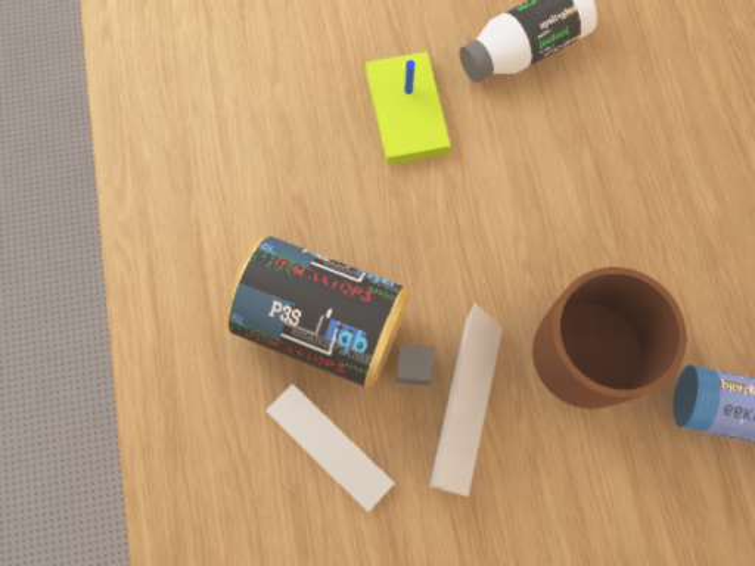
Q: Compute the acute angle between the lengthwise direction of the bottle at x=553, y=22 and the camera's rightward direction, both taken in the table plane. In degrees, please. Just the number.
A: 31
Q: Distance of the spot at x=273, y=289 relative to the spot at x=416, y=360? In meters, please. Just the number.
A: 0.114
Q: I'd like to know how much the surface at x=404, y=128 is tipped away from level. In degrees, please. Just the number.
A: 0
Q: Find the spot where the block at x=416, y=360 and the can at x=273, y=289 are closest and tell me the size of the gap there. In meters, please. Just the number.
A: 0.006
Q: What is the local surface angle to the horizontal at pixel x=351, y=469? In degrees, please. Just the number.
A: 0
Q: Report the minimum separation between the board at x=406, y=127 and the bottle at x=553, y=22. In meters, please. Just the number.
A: 0.024
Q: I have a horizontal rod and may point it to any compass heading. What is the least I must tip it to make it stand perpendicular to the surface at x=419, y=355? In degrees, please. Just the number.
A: 90
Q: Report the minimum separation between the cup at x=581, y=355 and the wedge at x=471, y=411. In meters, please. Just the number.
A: 0.024
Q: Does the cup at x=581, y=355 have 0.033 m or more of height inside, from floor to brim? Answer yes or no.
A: Yes
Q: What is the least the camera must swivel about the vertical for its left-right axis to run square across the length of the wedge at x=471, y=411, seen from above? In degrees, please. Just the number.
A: 14
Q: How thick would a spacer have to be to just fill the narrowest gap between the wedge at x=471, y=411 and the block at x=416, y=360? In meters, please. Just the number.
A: 0.016
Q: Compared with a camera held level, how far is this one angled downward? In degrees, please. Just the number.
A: 74
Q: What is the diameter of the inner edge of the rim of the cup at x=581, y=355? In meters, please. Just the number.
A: 0.076
